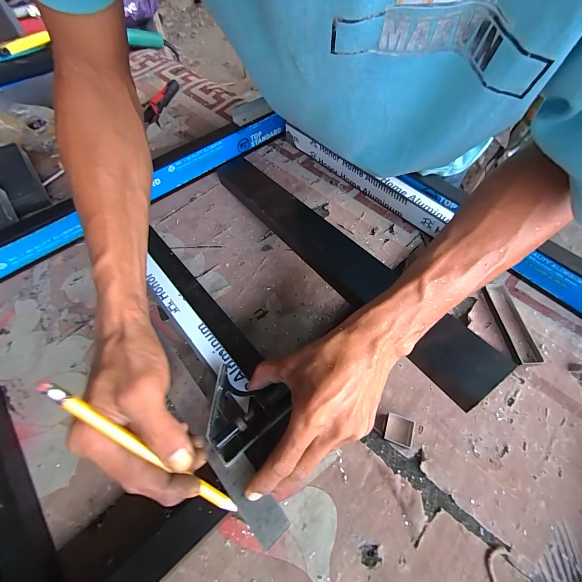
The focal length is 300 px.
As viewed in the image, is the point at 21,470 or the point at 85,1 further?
the point at 21,470

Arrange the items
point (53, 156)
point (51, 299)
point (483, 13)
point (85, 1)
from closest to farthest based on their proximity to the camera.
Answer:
point (483, 13) → point (85, 1) → point (51, 299) → point (53, 156)

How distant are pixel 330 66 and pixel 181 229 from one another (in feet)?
1.00

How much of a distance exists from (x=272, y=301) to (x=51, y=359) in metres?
0.26

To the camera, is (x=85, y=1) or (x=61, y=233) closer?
(x=85, y=1)

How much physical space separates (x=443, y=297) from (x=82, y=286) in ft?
1.40

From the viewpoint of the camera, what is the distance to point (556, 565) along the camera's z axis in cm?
24.0

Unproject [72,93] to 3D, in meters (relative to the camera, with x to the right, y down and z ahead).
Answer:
(-0.183, -0.166, 0.248)

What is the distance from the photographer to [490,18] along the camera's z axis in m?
0.16

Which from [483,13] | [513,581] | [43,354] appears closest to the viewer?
[483,13]

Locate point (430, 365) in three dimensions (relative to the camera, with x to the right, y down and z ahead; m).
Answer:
(0.122, 0.066, 0.259)

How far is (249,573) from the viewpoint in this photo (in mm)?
242

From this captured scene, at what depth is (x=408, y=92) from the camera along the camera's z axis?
213mm

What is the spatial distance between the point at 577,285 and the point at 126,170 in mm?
483

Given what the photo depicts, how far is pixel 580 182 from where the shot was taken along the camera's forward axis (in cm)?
18.8

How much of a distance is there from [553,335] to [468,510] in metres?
0.22

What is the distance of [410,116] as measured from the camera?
0.769 ft

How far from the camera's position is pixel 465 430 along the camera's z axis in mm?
292

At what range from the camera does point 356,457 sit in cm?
28.1

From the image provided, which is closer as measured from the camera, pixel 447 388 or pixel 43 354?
pixel 447 388

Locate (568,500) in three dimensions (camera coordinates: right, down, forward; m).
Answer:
(0.245, 0.185, 0.261)

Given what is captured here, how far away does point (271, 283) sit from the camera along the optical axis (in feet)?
1.27

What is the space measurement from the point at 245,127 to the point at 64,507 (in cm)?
53.2
